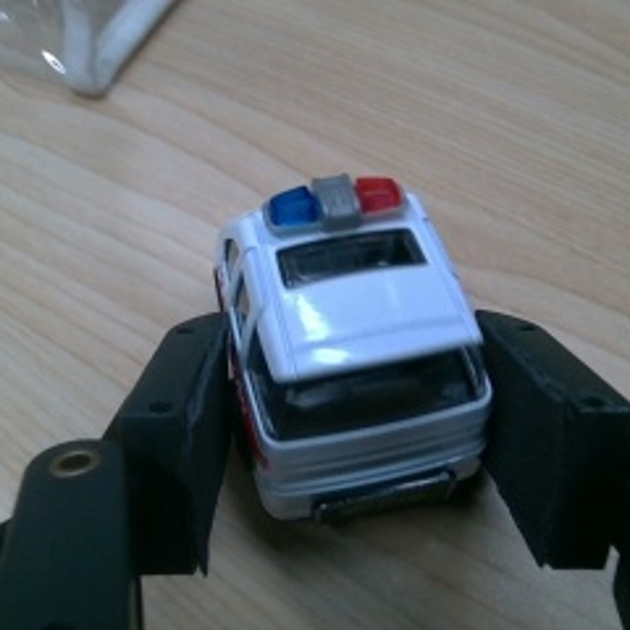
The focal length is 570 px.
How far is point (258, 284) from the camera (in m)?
0.08
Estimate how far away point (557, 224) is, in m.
0.14
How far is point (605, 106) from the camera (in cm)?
16.4
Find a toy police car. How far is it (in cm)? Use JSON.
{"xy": [345, 342], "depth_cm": 7.5}
